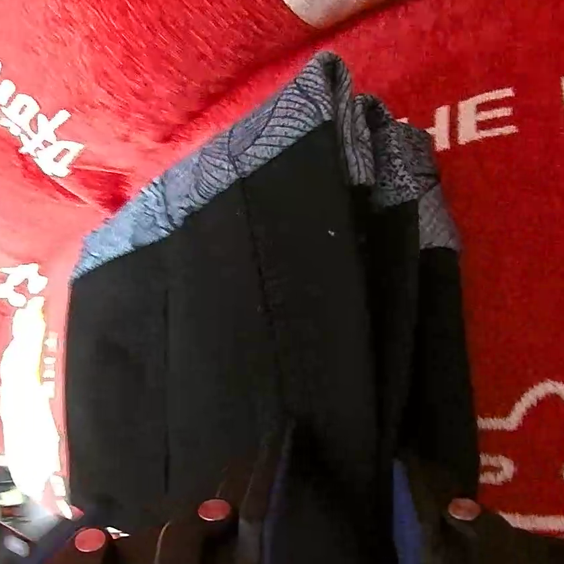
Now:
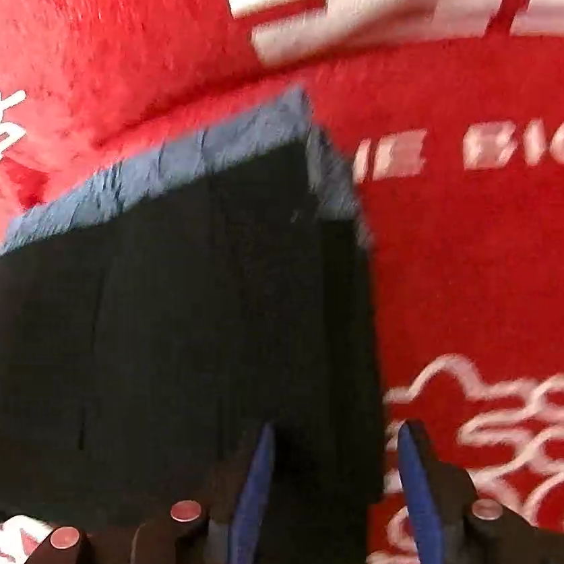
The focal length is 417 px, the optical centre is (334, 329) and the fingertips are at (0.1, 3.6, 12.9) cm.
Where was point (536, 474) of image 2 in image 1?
out of view
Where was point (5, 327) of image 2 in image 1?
[88, 345]
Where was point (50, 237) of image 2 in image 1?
[117, 260]
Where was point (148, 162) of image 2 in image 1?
[189, 167]
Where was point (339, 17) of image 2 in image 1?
out of view
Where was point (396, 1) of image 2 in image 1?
out of view
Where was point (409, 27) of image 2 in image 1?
out of view
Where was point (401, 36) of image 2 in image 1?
out of view
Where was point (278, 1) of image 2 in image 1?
out of view
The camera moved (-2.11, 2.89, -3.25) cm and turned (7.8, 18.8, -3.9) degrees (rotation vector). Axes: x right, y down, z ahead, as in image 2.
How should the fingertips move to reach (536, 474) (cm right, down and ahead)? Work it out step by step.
In image 1: out of view, so can't triangulate
Depth by eye ~ 15.5 cm
Right of the camera ~ 8.7 cm
Down from the camera ~ 6.2 cm
From the fingertips = (right, down, depth) - fingertips = (8.7, 6.2, 15.5) - (0.1, 3.6, 12.9) = (8.6, 2.6, 2.6) cm
Would the fingertips close on that exact spot? no
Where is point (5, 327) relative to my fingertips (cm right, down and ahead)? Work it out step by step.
In image 1: (88, 345)
Lens distortion: too large to triangulate
Depth by eye ~ 18.9 cm
Right of the camera ~ -19.4 cm
Down from the camera ~ -0.1 cm
From the fingertips = (right, down, depth) - fingertips = (-19.4, -0.1, 18.9) - (0.1, 3.6, 12.9) = (-19.5, -3.7, 6.0) cm
Would the fingertips close on that exact spot? no
